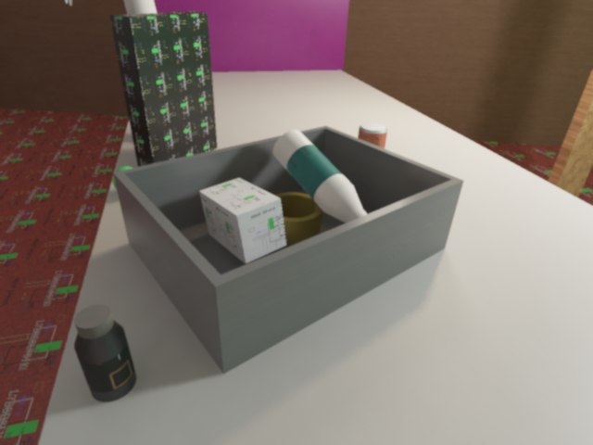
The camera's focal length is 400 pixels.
### Does the camera see the box at (167,83) at a greater distance than the surface at (265,280)?
yep

### Guess how far the bottle at (318,176) is from the lens. I need it in mm. Number only.
600

### From where the camera sits, does the surface at (30,235) lie nearer than the surface at (414,265)?
nope

### What's nearer the camera in this picture, the surface at (296,389) or the surface at (8,376)?
surface at (296,389)

